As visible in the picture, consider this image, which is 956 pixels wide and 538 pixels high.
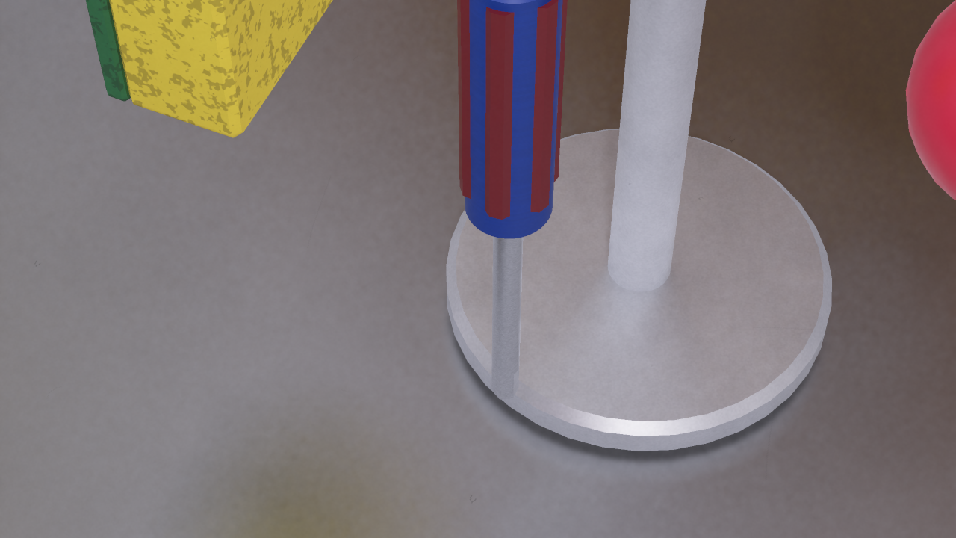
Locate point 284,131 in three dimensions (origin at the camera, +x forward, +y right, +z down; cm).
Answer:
(62.2, -6.4, -4.5)

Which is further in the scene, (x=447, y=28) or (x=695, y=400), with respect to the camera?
(x=447, y=28)

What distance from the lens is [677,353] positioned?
1.806 feet

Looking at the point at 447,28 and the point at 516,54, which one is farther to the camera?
the point at 447,28

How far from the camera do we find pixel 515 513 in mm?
534

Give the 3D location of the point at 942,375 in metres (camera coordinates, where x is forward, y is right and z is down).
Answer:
(0.563, 0.138, 0.032)

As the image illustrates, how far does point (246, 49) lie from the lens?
1.468 ft

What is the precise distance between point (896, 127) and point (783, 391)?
4.77 inches

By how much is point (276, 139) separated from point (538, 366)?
13.1cm

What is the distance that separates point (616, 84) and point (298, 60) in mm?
108

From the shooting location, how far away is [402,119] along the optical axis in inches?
24.61

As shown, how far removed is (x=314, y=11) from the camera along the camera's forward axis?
0.480 m

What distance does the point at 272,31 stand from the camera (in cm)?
45.8

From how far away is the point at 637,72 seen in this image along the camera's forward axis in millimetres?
493

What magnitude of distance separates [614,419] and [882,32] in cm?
19.5

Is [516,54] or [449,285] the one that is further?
[449,285]

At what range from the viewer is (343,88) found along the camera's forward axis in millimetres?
633
